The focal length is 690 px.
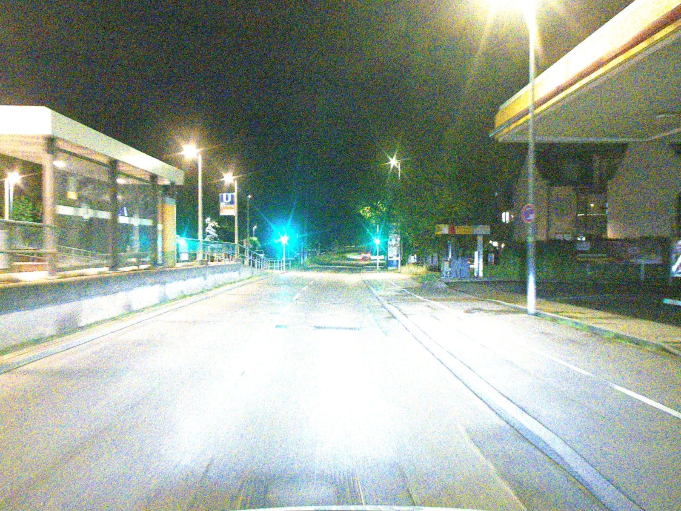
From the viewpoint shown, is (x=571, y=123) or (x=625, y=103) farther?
(x=571, y=123)

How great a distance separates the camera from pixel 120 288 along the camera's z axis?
14.8m

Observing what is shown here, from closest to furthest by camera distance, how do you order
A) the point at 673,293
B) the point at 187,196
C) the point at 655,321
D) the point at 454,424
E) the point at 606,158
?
1. the point at 454,424
2. the point at 655,321
3. the point at 673,293
4. the point at 606,158
5. the point at 187,196

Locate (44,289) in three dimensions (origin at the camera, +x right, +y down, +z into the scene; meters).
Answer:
(-4.67, 0.51, 10.82)

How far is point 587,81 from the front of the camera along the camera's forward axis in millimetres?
14736

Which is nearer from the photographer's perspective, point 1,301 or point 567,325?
point 1,301

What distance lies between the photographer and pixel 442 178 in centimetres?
3383

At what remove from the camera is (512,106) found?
2067cm

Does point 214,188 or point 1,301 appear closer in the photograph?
point 1,301

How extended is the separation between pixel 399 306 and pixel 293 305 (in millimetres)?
3270

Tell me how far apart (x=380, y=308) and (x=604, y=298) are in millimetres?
7549

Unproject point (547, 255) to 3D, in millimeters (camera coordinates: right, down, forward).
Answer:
(10287, 13, 34216)

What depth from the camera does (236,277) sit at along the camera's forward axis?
32692mm

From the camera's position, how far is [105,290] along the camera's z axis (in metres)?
13.8

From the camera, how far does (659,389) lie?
23.9 ft

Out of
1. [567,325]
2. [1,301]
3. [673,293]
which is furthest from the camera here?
[673,293]

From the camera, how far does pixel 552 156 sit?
60244mm

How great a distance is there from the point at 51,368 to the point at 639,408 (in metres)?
7.10

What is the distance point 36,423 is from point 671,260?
29.5 meters

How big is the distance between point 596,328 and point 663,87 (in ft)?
20.1

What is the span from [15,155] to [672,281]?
26.1 metres

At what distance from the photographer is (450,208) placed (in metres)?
33.7

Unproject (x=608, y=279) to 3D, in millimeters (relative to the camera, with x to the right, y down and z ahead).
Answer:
(12108, 1059, 31196)
